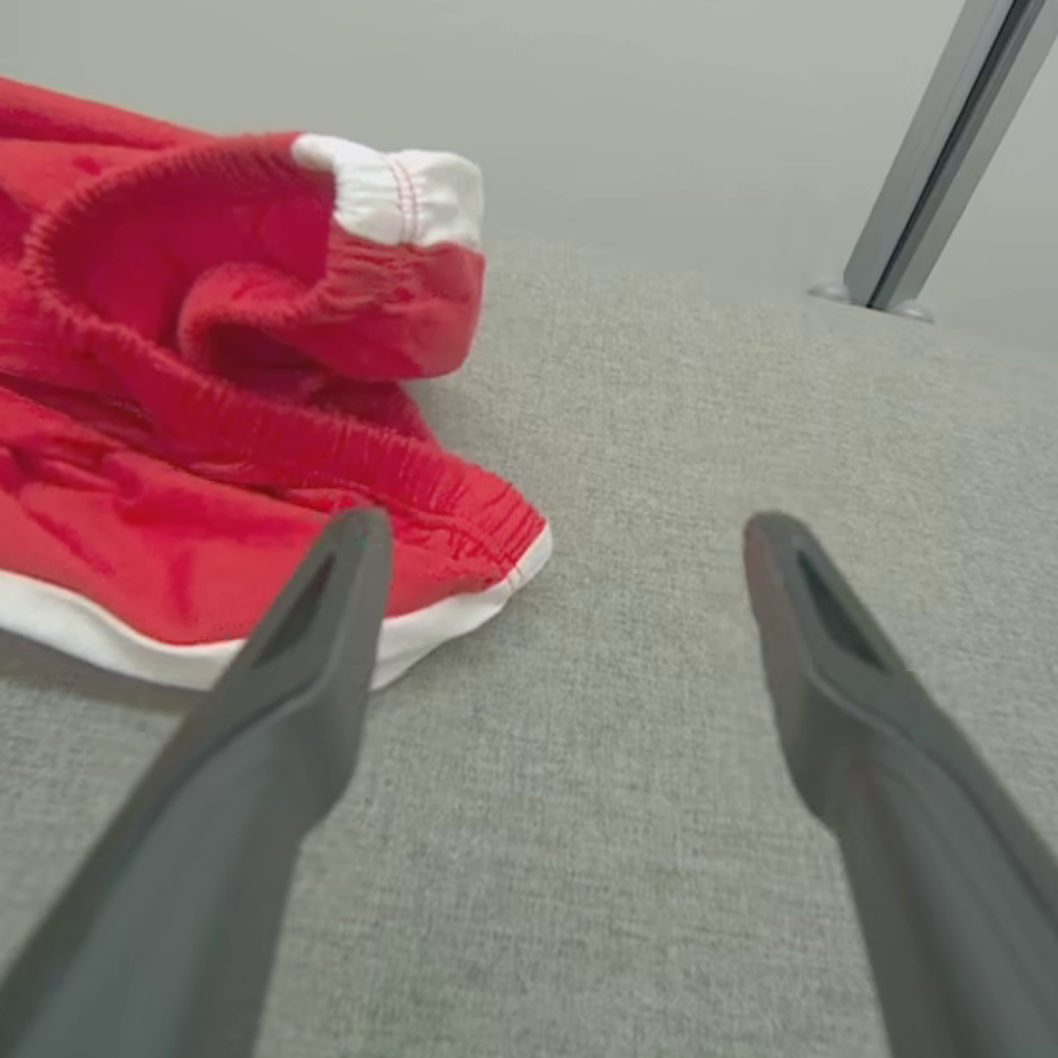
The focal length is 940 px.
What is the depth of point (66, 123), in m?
0.221
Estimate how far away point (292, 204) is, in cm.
17.5
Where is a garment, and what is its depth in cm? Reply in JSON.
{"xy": [125, 307], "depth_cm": 19.6}
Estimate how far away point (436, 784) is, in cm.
18.9
